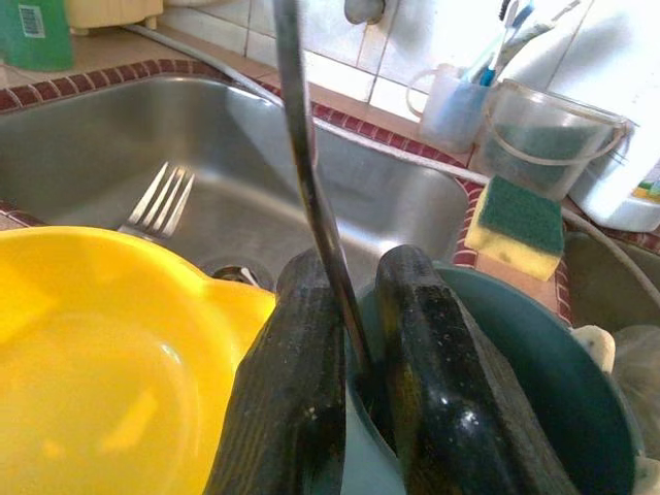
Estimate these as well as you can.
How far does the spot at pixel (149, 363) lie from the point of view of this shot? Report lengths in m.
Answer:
0.153 meters
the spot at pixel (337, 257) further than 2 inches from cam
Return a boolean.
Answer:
true
